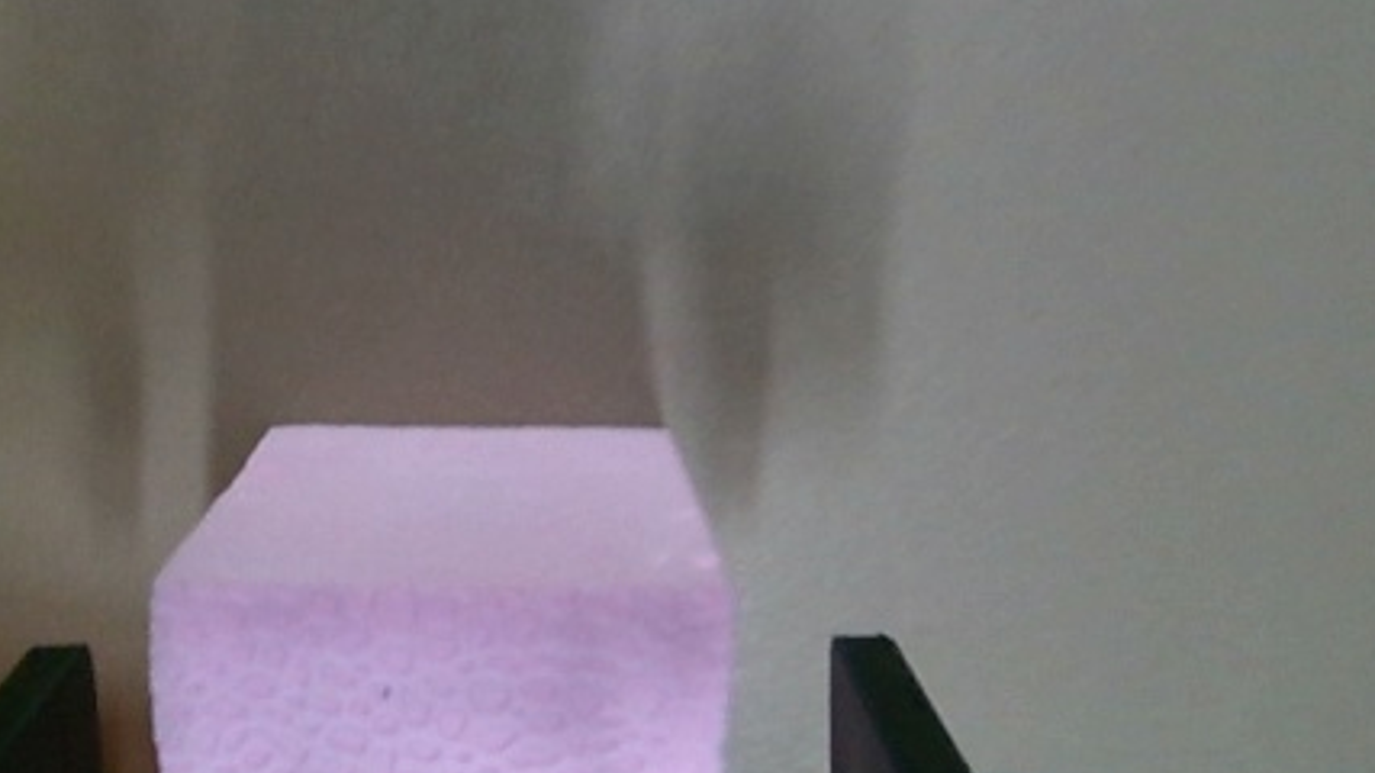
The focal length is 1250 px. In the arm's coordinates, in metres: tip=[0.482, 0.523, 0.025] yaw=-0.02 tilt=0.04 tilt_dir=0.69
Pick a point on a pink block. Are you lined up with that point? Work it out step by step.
Pink block: pixel (445, 716)
Spot straight below the gripper: (466, 655)
Offset right in the picture ≈ -0.001 m
Offset up in the picture ≈ 0.010 m, ignoring height (the point only appears below the landing spot because of the viewpoint)
Picture right, in the arm's axes = (cos(yaw), sin(yaw)) = (cos(-0.02), sin(-0.02)) = (1.000, -0.020)
Picture up, in the arm's axes = (-sin(yaw), cos(yaw)) = (0.020, 1.000)
Move = offset right × picture right + offset up × picture up = -0.001 × (1.000, -0.020) + 0.010 × (0.020, 1.000) = (-0.001, 0.010) m
New position = tip + move = (0.482, 0.523) + (-0.001, 0.010) = (0.481, 0.533) m
Distance to move = √((-0.001)² + 0.010²) = 0.010 m
Lined up (within 0.02 m)? 0.010 < 0.02, so yes
